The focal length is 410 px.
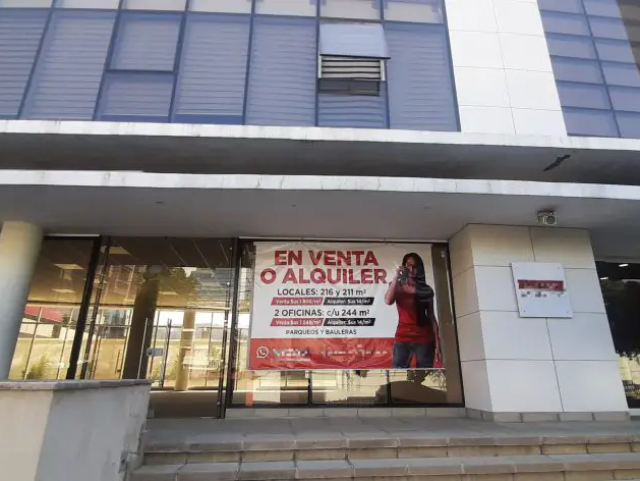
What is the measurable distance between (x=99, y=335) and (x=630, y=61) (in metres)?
12.5

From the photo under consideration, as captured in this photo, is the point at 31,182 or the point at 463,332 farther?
the point at 463,332

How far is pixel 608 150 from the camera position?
646 centimetres

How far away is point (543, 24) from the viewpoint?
28.5 ft

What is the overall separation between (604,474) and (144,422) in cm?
541

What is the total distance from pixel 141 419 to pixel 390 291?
4.76 metres

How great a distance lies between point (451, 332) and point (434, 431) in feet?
8.58

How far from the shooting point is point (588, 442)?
4959 mm

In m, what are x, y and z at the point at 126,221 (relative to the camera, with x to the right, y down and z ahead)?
(-3.45, -0.34, 7.37)

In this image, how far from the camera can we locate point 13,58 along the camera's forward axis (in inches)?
283

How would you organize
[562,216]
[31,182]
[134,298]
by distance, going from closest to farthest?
[31,182], [562,216], [134,298]

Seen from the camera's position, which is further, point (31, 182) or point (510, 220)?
point (510, 220)

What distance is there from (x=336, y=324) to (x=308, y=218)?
2.09 m

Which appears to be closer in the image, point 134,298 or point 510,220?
point 510,220

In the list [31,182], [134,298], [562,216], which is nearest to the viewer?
[31,182]

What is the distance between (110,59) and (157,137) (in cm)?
233

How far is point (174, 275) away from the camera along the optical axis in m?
8.75

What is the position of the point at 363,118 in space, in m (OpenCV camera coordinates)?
(0.79, -2.17, 7.21)

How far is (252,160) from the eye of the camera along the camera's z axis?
7.13 m

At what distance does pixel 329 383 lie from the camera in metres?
7.47

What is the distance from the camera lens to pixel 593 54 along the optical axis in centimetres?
856

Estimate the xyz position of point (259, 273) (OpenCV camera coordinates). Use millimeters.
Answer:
(-1149, 640, 7895)

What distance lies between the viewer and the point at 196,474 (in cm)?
428
